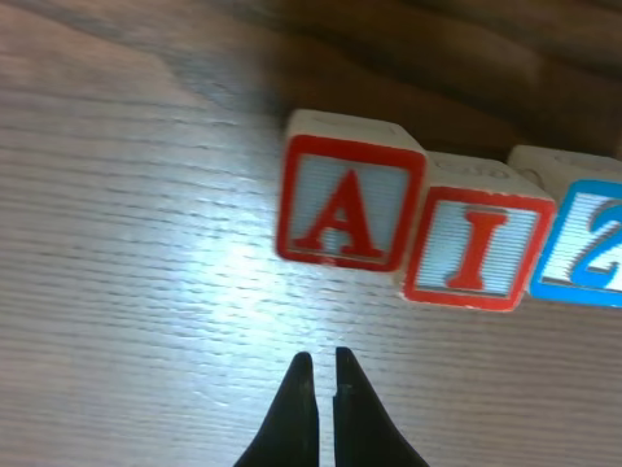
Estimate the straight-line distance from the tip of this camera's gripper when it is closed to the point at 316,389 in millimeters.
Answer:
63

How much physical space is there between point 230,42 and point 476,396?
0.470 feet

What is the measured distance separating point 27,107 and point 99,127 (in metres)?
0.019

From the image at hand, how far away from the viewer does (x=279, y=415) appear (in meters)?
0.066

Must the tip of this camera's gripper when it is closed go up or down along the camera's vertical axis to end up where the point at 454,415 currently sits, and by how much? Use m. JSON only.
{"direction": "down", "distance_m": 0.034}

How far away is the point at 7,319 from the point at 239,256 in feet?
0.276

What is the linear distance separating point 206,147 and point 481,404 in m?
0.133

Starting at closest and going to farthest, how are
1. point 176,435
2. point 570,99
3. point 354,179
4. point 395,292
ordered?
point 354,179 → point 570,99 → point 395,292 → point 176,435

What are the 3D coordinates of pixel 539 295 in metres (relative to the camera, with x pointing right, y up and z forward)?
(0.054, -0.015, 0.099)

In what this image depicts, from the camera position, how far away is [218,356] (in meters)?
0.147

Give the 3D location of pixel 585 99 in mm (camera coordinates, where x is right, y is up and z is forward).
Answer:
(72, 35, 109)

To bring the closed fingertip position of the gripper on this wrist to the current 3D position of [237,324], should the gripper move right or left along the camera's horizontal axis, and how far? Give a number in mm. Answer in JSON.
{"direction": "left", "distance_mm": 25}

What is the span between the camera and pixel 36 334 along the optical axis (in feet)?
0.470

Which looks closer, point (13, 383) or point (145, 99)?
point (145, 99)

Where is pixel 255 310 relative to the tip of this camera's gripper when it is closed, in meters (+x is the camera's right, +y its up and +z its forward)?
(-0.018, 0.009, 0.044)

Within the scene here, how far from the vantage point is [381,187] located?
8.8 centimetres

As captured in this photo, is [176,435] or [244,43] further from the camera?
[176,435]

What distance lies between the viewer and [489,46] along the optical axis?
0.341 ft

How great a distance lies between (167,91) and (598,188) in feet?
0.342

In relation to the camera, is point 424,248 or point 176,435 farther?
point 176,435

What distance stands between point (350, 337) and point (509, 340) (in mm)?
55

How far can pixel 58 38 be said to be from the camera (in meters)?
0.104

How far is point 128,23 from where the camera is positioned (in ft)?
0.336

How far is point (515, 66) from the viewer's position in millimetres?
106

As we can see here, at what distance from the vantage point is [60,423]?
16.2 centimetres

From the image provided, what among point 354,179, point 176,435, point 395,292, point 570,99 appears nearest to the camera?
point 354,179

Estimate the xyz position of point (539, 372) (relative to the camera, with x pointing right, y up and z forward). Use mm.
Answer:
(82, -50, 149)
